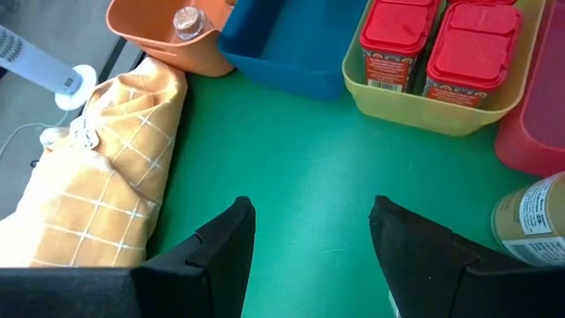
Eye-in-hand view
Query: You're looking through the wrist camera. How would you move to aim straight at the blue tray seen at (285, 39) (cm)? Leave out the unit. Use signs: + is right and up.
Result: [-1.1, 7.7]
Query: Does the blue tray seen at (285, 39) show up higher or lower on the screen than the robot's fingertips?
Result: higher
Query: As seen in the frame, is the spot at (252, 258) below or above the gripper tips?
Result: below
